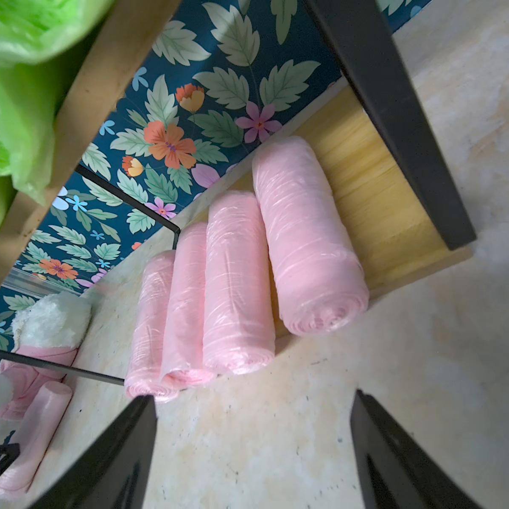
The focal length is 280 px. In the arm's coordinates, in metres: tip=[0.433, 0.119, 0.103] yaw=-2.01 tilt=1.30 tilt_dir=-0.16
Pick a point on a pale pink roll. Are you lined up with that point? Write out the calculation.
Pale pink roll: pixel (323, 295)
Going straight down, the gripper lands at: (373, 449)
Error right in the image ≈ 0.014 m (measured parallel to the ground, though from here the point appears left of the landing spot)
Error up in the image ≈ 0.056 m
Image right, in the arm's axes = (cos(yaw), sin(yaw)) = (cos(-2.01), sin(-2.01)) = (-0.425, -0.905)
Image up, in the arm's axes = (-sin(yaw), cos(yaw)) = (0.905, -0.425)
Move = error right · image right + error up · image up = 0.014 · (-0.425, -0.905) + 0.056 · (0.905, -0.425) = (0.045, -0.036) m
Target = tip + move = (0.433, 0.119) + (0.045, -0.036) = (0.478, 0.083) m
Distance to move = √(0.045² + (-0.036)²) = 0.058 m
Lined up (within 0.02 m)? 0.058 ≥ 0.02, so no
